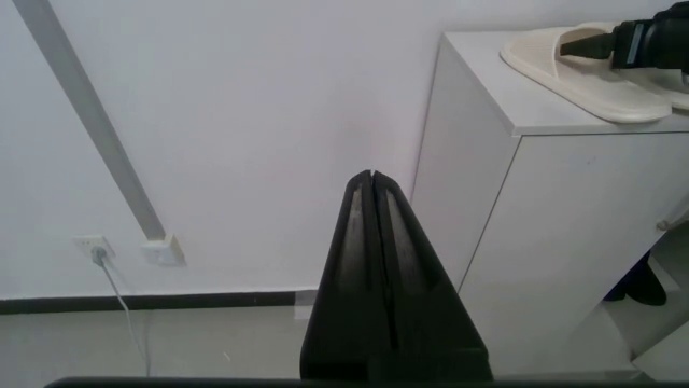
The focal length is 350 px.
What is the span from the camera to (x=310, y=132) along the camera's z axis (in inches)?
23.85

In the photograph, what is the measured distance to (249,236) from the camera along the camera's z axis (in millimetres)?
783

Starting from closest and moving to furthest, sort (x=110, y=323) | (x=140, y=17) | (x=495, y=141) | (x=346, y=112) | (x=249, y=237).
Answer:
(x=495, y=141) < (x=140, y=17) < (x=346, y=112) < (x=249, y=237) < (x=110, y=323)

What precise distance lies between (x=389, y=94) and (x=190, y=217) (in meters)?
0.474

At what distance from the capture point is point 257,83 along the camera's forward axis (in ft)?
1.775

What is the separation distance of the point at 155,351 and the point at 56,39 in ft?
2.437

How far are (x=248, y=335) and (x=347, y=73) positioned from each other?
71.7 cm

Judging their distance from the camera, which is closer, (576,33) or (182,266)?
(576,33)

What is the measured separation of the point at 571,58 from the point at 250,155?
0.493 meters

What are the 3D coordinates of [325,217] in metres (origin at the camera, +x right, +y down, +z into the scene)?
(-0.038, 0.042, 0.750)

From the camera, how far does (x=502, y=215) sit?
365 mm

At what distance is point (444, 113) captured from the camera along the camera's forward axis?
1.649ft

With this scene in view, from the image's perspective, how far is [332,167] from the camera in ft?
2.158

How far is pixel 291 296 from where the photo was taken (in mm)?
947

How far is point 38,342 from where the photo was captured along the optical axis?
2.965 ft

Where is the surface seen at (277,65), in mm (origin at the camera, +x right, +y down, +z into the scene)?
(-99, -197, 523)
